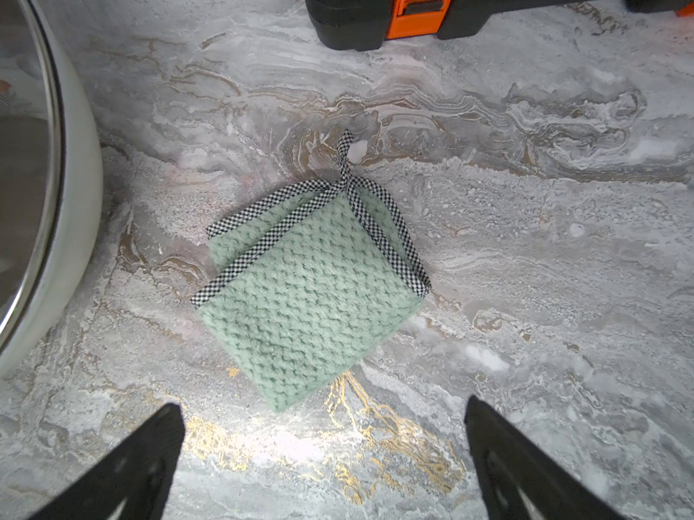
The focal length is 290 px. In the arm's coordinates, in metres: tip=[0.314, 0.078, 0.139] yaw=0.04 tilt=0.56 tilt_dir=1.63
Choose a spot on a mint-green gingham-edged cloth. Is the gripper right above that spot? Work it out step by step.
Mint-green gingham-edged cloth: at (321, 284)
Going straight down, the gripper lands at: (331, 348)
Offset right in the picture ≈ -0.007 m
Offset up in the picture ≈ 0.041 m
Picture right, in the arm's axes = (cos(yaw), sin(yaw)) = (cos(0.04), sin(0.04)) = (0.999, 0.040)
Picture up, in the arm's axes = (-sin(yaw), cos(yaw)) = (-0.040, 0.999)
Move = offset right × picture right + offset up × picture up = -0.007 × (0.999, 0.040) + 0.041 × (-0.040, 0.999) = (-0.009, 0.041) m
Goal = tip + move = (0.314, 0.078) + (-0.009, 0.041) = (0.305, 0.119) m
Length of the move = √((-0.009)² + 0.041²) = 0.042 m
Lined up (within 0.02 m)? 0.042 ≥ 0.02, so no
